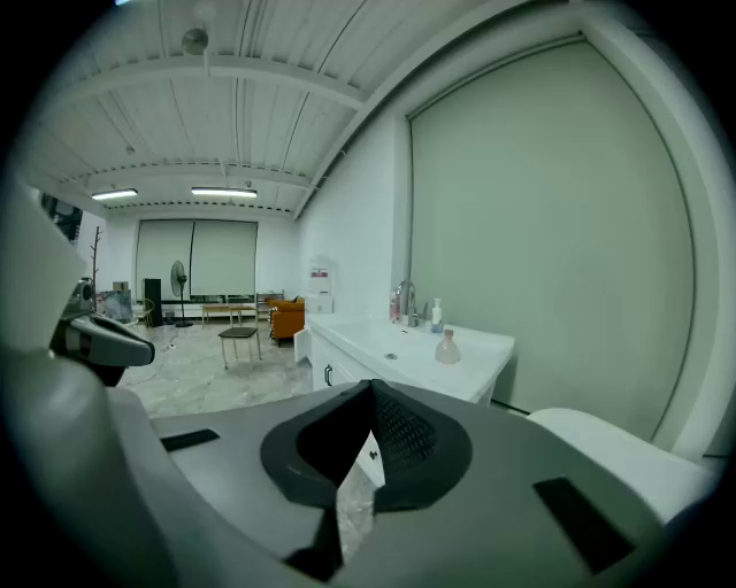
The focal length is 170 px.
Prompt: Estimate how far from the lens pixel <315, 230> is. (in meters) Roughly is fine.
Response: 2.89 m.

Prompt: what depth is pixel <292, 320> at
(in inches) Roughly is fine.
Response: 98 in.

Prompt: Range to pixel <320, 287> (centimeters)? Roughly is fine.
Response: 203 cm.

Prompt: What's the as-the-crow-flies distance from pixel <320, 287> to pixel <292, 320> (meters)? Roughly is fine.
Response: 0.88 m.

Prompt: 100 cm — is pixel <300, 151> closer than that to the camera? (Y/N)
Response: N.

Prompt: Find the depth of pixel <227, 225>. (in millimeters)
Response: 3768 mm.

